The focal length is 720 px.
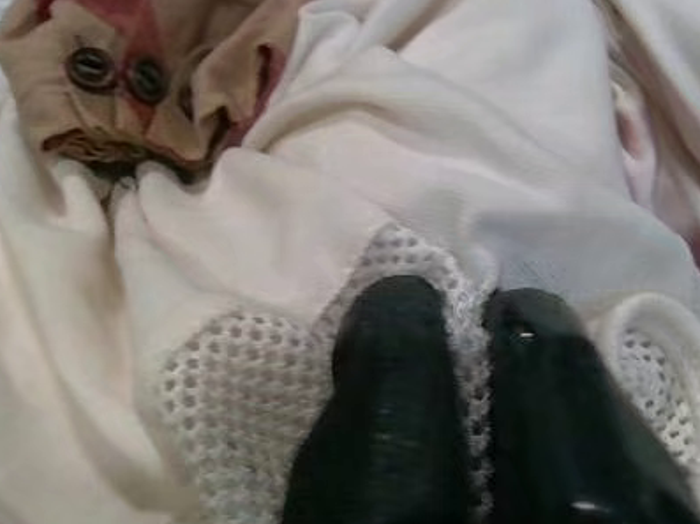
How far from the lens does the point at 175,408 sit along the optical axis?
0.083 m

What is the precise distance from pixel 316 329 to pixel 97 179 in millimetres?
84

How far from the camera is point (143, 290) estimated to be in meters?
0.112

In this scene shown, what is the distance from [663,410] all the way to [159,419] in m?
0.061

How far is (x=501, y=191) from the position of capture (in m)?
0.110

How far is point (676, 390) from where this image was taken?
0.090 metres

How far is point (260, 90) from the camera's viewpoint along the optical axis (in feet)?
0.535

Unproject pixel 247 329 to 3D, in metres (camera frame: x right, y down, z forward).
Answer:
(-0.013, 0.008, 0.090)

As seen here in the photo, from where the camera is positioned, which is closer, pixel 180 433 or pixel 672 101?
pixel 180 433

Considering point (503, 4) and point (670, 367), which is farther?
point (503, 4)

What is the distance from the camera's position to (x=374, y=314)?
8.2 centimetres

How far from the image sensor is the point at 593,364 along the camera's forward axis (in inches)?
2.97

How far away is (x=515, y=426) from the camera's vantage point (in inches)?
2.75

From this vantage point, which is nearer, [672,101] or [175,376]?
[175,376]

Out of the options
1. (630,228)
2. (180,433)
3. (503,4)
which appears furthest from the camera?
(503,4)

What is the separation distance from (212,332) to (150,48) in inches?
4.08

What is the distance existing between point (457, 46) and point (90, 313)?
0.287 feet

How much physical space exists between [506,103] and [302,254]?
5.5 centimetres

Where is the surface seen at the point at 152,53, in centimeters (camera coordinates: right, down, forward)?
(-4.6, -4.8, 17.0)

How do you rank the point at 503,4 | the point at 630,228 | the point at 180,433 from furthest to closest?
1. the point at 503,4
2. the point at 630,228
3. the point at 180,433

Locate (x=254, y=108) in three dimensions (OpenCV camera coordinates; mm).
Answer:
(-21, -34, 161)

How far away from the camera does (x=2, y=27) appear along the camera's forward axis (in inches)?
6.89

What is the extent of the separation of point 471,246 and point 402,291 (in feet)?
0.071
